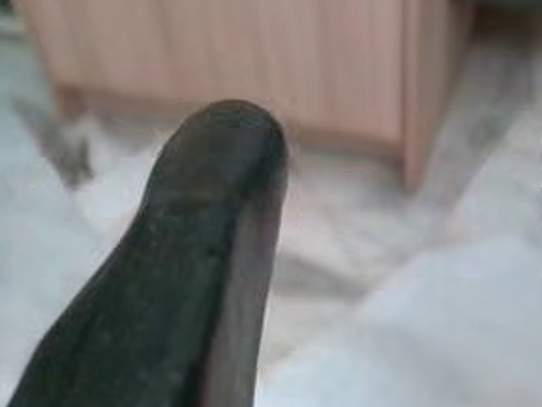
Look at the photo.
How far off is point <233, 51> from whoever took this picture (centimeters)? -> 101.7 centimeters
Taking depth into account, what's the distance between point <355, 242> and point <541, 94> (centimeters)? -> 44.6 centimeters
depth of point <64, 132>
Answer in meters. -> 1.268 meters
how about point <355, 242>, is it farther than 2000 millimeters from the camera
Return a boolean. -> false
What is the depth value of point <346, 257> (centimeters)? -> 101.1 centimeters
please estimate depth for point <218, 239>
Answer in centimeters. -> 7.1 centimeters
